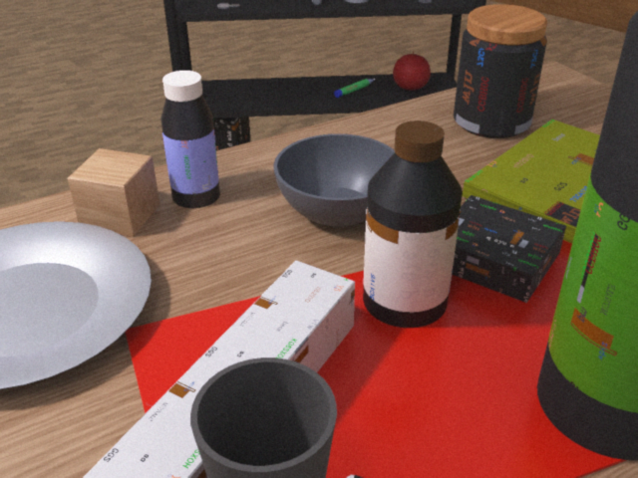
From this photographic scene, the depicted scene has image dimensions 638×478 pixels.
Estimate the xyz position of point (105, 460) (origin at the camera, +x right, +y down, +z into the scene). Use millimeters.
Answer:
(-108, 112, 366)

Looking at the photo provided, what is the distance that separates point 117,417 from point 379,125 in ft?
1.390

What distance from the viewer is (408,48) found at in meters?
3.004

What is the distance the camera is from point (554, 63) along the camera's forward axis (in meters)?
0.881

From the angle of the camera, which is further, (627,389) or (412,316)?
(412,316)

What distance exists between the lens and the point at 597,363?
387mm

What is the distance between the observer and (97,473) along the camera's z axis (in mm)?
360

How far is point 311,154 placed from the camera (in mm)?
641

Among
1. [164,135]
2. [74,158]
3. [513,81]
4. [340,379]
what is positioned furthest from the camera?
[74,158]

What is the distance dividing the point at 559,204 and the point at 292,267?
246 mm

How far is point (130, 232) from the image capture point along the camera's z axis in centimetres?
59.1

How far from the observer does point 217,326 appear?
50.5 centimetres

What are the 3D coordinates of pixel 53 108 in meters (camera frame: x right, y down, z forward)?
(-0.938, -0.463, 2.566)

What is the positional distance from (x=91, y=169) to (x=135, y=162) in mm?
35

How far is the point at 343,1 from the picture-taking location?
1497mm

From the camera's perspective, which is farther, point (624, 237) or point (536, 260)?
point (536, 260)

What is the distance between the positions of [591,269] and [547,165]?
0.299 m
